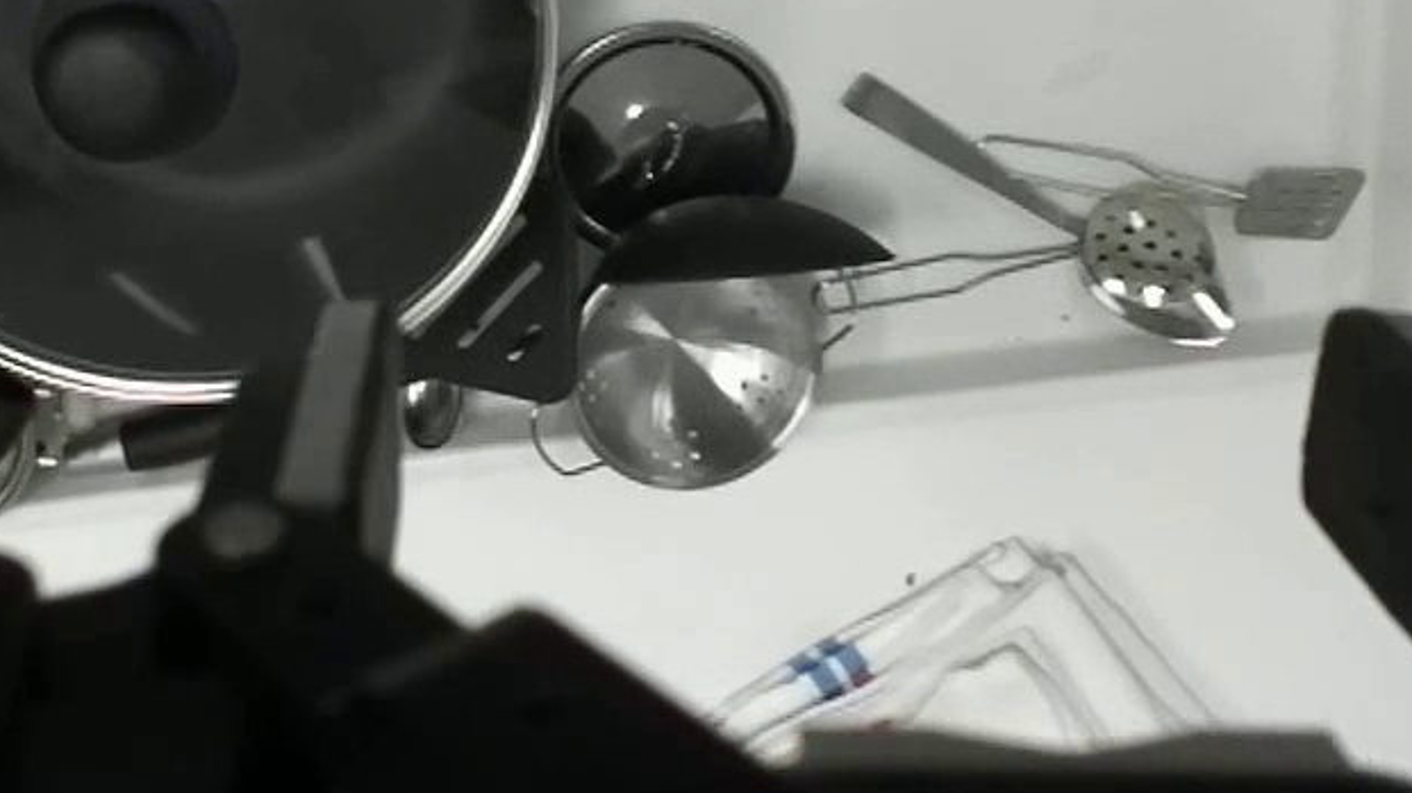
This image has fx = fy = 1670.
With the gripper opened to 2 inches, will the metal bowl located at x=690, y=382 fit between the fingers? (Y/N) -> N
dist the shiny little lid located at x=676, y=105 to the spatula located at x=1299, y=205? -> ~9.2 inches
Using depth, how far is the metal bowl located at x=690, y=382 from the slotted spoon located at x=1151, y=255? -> ~6.8 inches
